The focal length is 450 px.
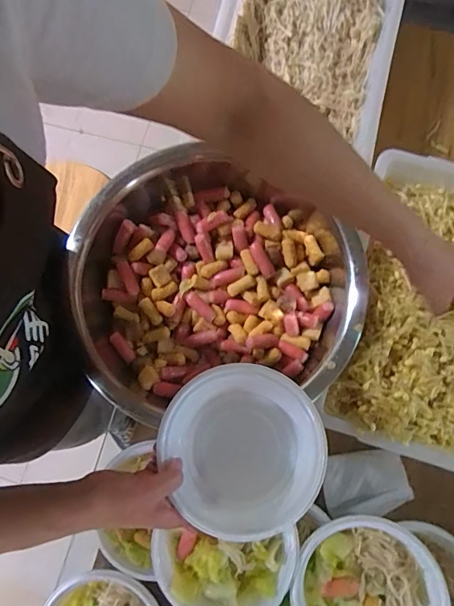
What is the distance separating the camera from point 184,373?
0.621 metres

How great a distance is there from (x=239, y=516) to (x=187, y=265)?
34.2cm

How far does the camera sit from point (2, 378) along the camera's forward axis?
0.373 metres

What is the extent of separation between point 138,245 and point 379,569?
1.635 ft

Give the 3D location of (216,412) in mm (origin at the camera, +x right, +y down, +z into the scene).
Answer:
(-12, 123, 504)

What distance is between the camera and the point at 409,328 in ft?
1.893

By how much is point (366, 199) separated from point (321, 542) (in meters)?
0.389

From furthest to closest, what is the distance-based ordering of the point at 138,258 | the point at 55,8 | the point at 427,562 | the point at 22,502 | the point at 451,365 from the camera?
the point at 138,258 > the point at 451,365 > the point at 427,562 > the point at 22,502 > the point at 55,8

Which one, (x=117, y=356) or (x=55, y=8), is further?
(x=117, y=356)

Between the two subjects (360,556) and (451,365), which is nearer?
(360,556)

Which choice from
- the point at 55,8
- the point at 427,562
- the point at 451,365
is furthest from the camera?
the point at 451,365

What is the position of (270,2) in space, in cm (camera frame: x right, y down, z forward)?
(7.0, -49.3, 74.1)

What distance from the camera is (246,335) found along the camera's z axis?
24.58 inches

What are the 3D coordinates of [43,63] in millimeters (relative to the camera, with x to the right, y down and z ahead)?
(-101, -132, 247)

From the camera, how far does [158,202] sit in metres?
0.680

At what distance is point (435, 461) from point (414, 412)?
0.067m

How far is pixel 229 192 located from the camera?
2.192 feet

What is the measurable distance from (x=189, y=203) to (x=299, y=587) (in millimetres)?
519

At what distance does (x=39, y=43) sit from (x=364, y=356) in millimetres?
472

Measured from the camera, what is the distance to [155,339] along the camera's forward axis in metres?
0.633

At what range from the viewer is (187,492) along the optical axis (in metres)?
0.449

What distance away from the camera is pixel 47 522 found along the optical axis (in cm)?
38.7
